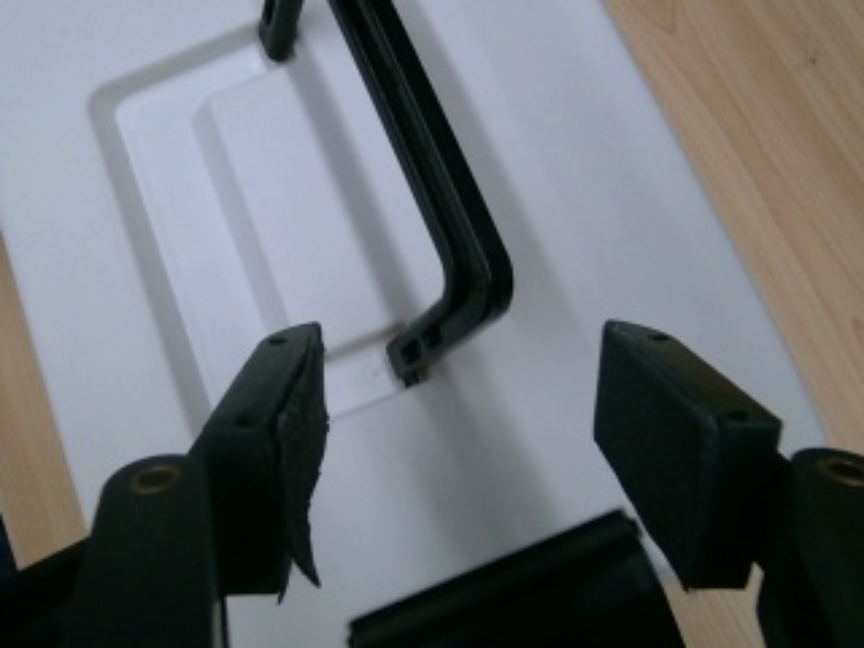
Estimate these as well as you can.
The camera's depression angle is 81 degrees.
